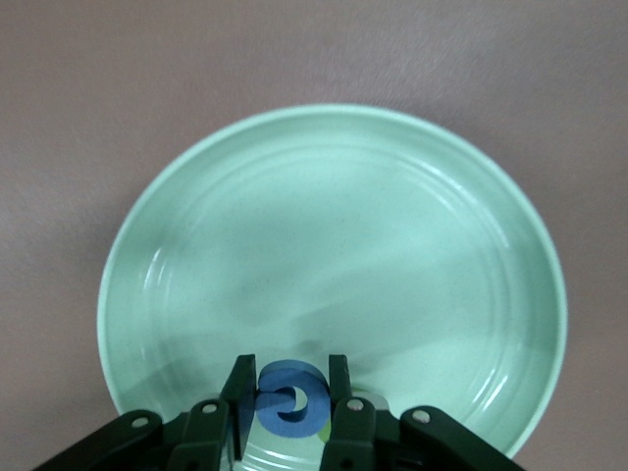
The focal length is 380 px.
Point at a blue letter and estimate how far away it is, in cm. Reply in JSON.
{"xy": [289, 398], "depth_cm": 14.7}
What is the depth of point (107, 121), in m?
0.17
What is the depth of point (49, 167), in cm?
17.1
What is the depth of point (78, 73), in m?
0.16
